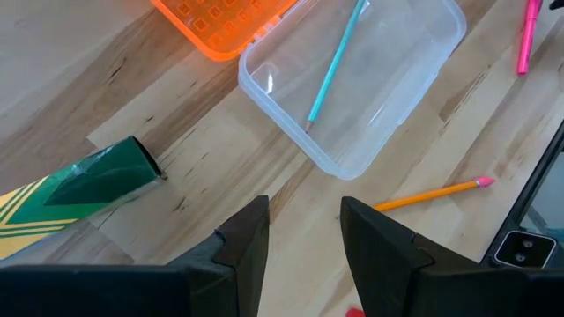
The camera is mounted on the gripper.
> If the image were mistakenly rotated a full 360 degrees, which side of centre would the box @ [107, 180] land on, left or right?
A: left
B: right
A
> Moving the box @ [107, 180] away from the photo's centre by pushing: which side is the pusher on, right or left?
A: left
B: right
B
